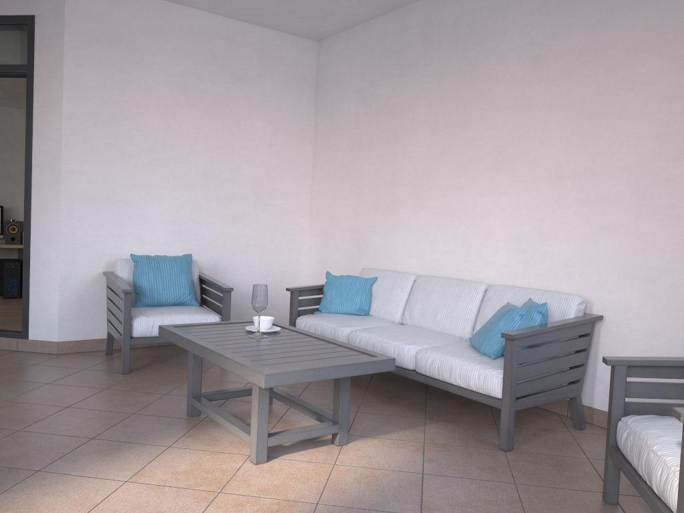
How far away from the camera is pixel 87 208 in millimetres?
4672

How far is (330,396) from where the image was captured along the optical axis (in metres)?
3.80

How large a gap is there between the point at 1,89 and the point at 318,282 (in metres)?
4.85

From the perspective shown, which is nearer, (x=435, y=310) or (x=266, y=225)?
(x=435, y=310)

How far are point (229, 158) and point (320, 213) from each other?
102 centimetres

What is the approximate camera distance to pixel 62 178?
455 cm

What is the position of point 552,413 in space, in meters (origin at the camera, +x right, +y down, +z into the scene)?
(1.29, 0.97, 3.64)

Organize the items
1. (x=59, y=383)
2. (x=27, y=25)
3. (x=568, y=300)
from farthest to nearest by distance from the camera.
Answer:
(x=27, y=25), (x=59, y=383), (x=568, y=300)

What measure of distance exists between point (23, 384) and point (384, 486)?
2.54 meters

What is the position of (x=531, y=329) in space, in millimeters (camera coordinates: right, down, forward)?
(964, 372, 3014)

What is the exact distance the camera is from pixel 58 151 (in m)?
4.54

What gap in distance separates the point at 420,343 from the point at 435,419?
472mm

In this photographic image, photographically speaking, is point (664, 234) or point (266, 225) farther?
point (266, 225)

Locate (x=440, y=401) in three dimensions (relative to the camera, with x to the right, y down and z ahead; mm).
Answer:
(630, 929, 3788)

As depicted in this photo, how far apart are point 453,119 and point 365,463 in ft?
8.70

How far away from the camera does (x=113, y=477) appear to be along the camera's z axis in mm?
2463

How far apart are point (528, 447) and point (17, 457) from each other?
2429 mm

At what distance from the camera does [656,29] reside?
318 centimetres

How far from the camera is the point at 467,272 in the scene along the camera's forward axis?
4.24m

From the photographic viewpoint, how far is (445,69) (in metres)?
4.43

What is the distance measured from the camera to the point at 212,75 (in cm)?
521

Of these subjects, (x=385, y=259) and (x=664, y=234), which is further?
(x=385, y=259)

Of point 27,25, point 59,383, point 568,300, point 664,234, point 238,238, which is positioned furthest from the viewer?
point 238,238
